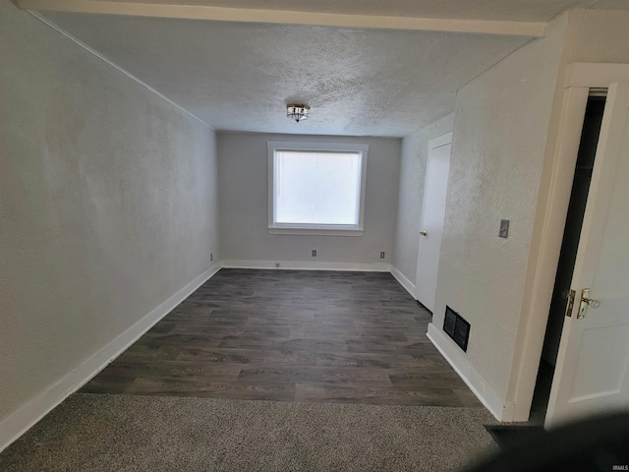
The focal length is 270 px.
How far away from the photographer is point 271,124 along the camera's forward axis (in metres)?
3.70

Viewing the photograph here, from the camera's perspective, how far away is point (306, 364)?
2.17m

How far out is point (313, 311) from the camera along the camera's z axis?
10.3 ft

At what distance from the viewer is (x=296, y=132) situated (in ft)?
13.7

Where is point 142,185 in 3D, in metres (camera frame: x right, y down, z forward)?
(-1.60, -0.47, 2.49)

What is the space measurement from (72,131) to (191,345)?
6.06ft

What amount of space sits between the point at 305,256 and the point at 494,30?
3842mm

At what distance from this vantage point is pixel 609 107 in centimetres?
123

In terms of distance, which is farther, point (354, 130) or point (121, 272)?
point (354, 130)

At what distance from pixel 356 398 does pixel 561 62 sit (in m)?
2.25

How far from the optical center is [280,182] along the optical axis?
4617 millimetres

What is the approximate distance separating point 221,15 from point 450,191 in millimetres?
2083

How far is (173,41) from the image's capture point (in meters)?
1.68

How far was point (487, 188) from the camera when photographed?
1840 mm

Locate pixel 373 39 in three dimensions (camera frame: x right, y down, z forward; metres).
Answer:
(0.35, -1.17, 1.59)

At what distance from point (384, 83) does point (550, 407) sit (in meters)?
2.44

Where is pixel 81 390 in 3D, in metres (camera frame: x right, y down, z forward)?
(-1.58, 1.05, 1.80)

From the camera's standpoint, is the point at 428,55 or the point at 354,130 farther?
the point at 354,130

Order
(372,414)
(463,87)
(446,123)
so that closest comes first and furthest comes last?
(372,414) → (463,87) → (446,123)

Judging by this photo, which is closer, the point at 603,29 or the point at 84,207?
the point at 603,29

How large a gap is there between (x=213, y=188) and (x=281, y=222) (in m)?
1.25

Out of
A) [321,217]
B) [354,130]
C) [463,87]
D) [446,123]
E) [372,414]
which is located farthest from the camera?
[321,217]

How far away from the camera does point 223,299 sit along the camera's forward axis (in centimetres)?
340
